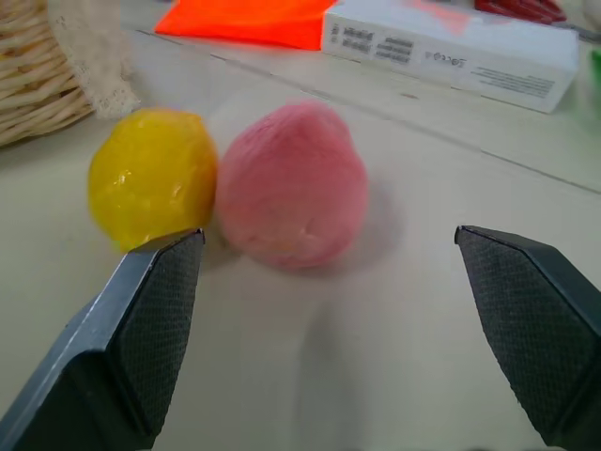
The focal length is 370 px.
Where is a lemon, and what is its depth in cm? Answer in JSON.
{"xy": [153, 171], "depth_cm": 15.0}
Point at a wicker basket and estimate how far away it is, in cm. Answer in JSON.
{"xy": [42, 99], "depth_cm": 21.0}
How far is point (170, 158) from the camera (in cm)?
15.4
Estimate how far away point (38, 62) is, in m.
0.200
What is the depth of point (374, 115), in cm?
26.5
